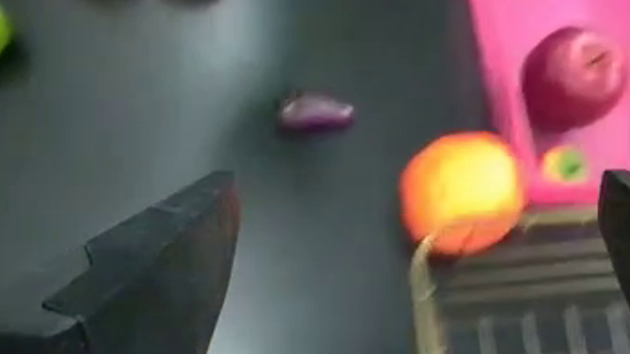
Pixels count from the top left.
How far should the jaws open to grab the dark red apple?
approximately 6.5 cm

